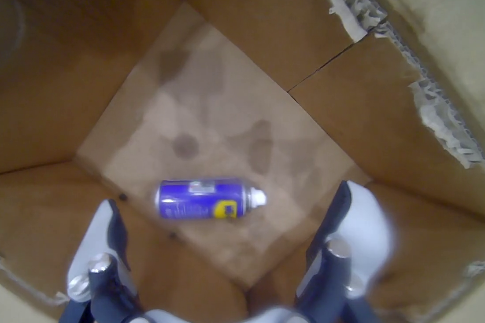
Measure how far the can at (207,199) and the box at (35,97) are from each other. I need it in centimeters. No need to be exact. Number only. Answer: 16
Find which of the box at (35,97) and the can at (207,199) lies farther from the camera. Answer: can
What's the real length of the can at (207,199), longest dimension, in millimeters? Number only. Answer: 121
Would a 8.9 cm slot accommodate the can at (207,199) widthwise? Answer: yes
